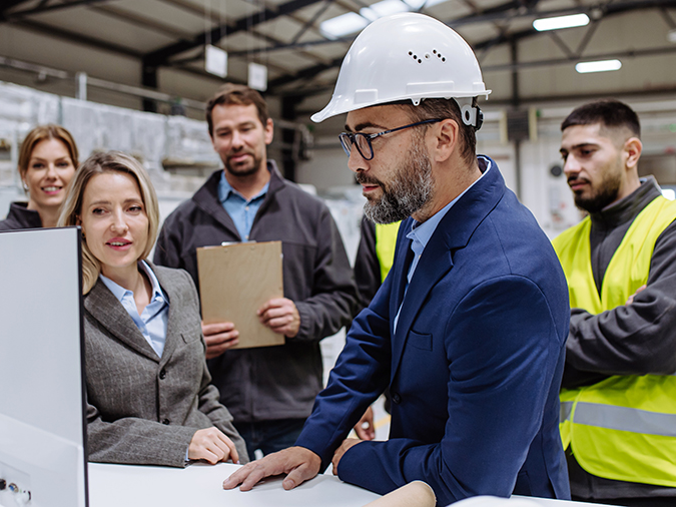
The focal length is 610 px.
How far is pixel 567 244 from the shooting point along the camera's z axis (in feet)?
6.96

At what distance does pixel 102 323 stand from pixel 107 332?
3 centimetres

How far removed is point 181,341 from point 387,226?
1133 millimetres

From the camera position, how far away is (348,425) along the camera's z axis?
1.39 m

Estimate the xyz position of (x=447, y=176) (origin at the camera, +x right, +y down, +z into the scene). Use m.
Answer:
(0.23, -0.16, 1.29)

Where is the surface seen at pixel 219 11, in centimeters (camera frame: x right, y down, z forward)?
(-212, -434, 1083)

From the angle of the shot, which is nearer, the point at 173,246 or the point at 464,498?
the point at 464,498

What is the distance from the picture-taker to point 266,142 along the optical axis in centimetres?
246

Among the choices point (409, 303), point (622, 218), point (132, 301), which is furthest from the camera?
point (622, 218)

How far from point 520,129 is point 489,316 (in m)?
13.4

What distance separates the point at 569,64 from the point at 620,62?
2.09 meters

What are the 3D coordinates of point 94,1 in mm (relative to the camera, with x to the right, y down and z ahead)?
(-3673, -3802, 8987)

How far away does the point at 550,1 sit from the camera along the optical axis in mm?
11915

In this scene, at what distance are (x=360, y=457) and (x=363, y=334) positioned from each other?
0.99ft

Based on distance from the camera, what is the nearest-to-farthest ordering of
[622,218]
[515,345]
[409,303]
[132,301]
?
[515,345] < [409,303] < [132,301] < [622,218]

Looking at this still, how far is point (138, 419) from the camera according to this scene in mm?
1453

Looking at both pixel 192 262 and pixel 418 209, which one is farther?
pixel 192 262

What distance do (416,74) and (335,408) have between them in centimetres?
75

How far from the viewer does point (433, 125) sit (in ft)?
4.12

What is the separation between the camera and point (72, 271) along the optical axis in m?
0.74

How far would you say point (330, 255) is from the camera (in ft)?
7.68

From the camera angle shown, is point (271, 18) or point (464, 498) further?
point (271, 18)

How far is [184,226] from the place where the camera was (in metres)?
2.27
